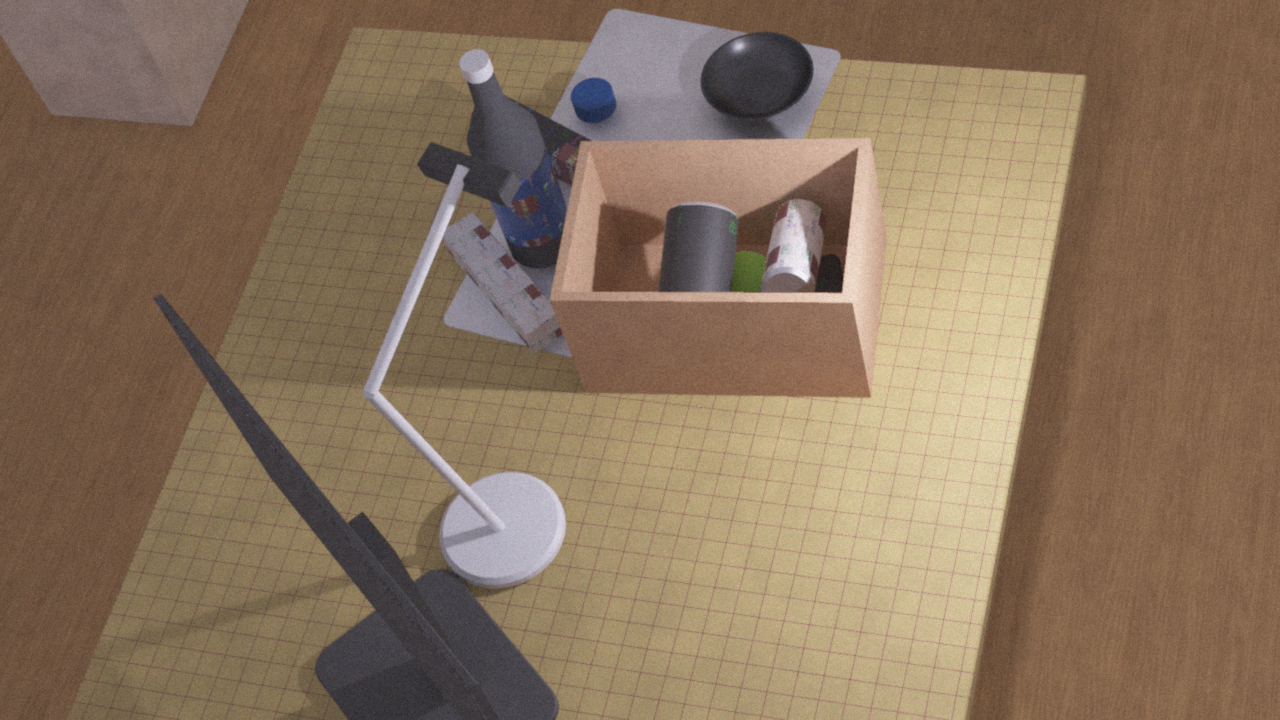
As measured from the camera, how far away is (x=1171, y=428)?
124.14 inches

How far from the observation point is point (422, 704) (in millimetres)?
2112

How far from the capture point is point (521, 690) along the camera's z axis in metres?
2.10

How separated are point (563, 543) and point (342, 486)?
0.841 ft

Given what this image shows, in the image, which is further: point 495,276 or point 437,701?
point 495,276

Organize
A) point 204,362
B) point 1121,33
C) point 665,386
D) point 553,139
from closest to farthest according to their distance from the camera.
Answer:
1. point 204,362
2. point 665,386
3. point 553,139
4. point 1121,33

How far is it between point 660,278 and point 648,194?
0.13m

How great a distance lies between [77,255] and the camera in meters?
3.75

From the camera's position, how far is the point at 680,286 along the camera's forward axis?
2176 millimetres

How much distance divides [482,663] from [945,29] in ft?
6.13

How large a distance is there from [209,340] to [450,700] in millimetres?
1746

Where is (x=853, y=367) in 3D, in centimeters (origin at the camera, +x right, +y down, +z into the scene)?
(21.3, 0.7, 217.4)

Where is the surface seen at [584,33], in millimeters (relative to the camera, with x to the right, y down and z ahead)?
(-97, -569, 3805)

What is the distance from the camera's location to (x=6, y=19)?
372.2 cm

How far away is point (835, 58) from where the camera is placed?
247.6cm

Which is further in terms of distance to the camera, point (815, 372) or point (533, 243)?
point (533, 243)

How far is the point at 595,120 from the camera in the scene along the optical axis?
8.159 ft
